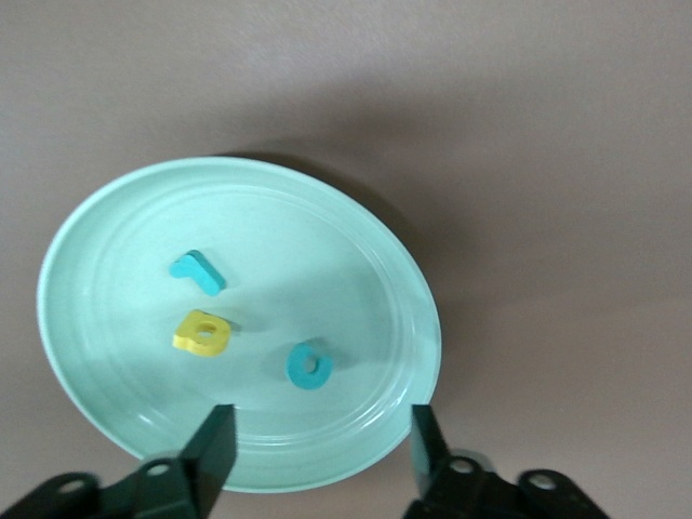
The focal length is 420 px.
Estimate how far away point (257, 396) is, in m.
0.242
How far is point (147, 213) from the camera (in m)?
0.191
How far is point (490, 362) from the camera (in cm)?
23.6
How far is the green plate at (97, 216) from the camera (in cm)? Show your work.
Real size ≈ 19.3 cm
Opposite edges: (46, 252), (432, 393)
Apparent size = √((432 - 46)² + (393 - 252)²) = 411 px
Distance from the camera = focal length · real size / apparent size = 420 · 19.3 / 411 = 19.7 cm
